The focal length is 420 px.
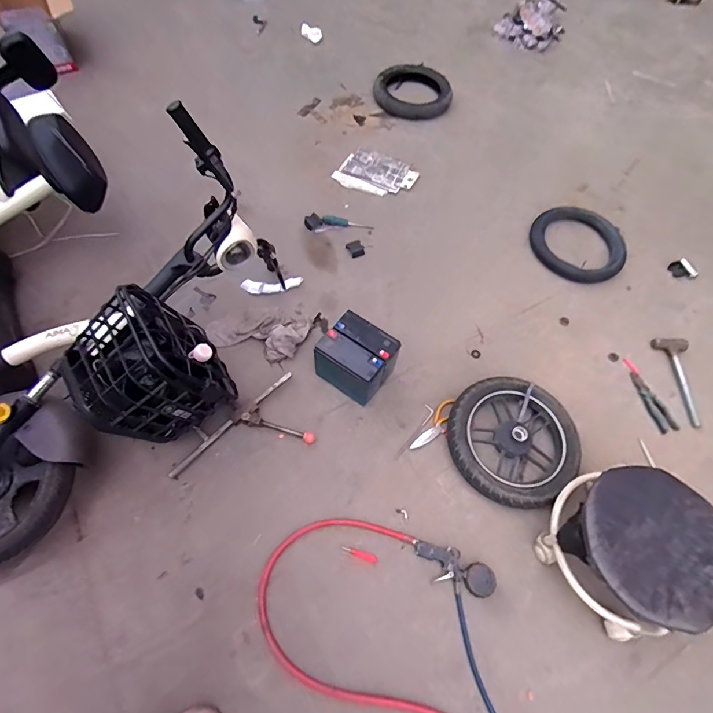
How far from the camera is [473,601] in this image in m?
0.961

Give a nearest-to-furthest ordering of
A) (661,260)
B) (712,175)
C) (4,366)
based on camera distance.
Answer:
(4,366)
(661,260)
(712,175)

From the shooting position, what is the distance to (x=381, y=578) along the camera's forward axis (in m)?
0.981

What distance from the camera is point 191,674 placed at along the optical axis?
882mm

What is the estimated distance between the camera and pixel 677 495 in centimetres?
88.5

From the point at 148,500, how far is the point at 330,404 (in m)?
0.505

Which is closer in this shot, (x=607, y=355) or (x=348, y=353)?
(x=348, y=353)

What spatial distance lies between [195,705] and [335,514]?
0.458 m

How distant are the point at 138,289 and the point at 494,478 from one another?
961 mm

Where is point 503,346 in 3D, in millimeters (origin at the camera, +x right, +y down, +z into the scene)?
(454, -31, 1304)

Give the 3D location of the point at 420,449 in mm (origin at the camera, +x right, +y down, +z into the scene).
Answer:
(172, 249, 1132)

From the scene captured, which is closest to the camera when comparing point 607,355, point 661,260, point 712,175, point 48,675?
point 48,675

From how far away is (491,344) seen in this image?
130.4 centimetres

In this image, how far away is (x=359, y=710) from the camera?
0.868m

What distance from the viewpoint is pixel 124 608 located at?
3.036 ft

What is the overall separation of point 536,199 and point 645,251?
426mm

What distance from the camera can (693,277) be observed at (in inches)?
57.90

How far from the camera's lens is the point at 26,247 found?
1339 millimetres

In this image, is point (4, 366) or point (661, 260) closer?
point (4, 366)

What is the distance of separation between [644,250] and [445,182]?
0.762m

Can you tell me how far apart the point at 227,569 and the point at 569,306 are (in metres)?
1.264

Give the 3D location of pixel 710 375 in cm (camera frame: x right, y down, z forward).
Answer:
(108.4, 5.9, 128.9)
